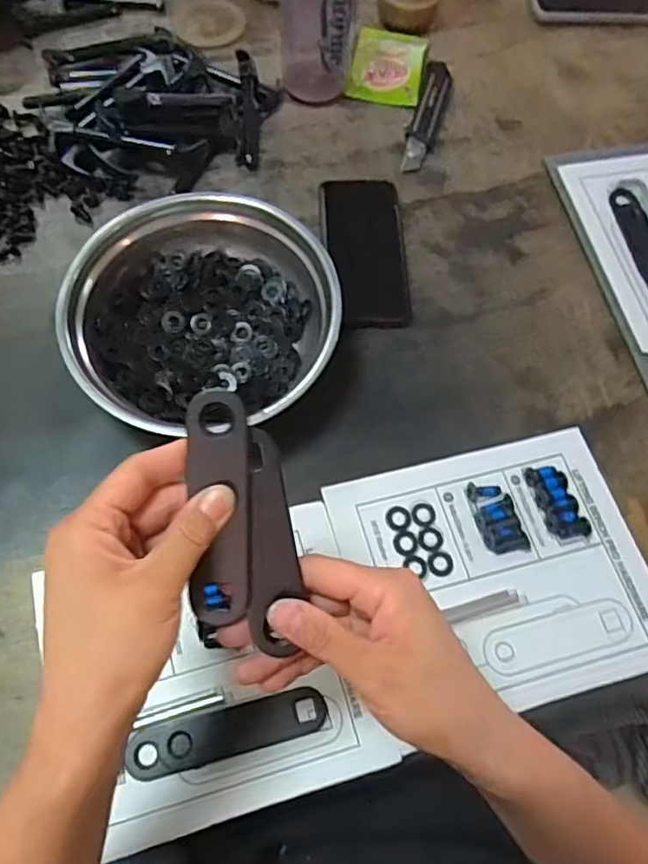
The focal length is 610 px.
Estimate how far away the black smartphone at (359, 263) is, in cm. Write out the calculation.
Edge pixels: (355, 180), (373, 327)
Physical size across the view ≈ 13.9 cm
Size in the image = √((373 − 355)² + (327 − 180)²) = 148 px
Distance from the camera = focal length × physical size / size in the image = 610 × 13.9 / 148 = 57.3 cm
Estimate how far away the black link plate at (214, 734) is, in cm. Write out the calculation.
Edge pixels: (124, 762), (326, 702)
Physical size across the view ≈ 14.3 cm
Size in the image = √((326 − 124)² + (762 − 702)²) = 211 px
Distance from the camera = focal length × physical size / size in the image = 610 × 14.3 / 211 = 41.3 cm
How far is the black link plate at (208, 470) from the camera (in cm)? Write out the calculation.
Edge pixels: (215, 388), (218, 629)
Physical size across the view ≈ 11.6 cm
Size in the image = √((218 − 215)² + (629 − 388)²) = 241 px
Distance from the camera = focal length × physical size / size in the image = 610 × 11.6 / 241 = 29.4 cm
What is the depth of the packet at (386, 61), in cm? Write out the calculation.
Edge pixels: (394, 32), (379, 105)
Physical size across the view ≈ 8.3 cm
Size in the image = √((394 − 379)² + (105 − 32)²) = 75 px
Distance from the camera = focal length × physical size / size in the image = 610 × 8.3 / 75 = 67.5 cm
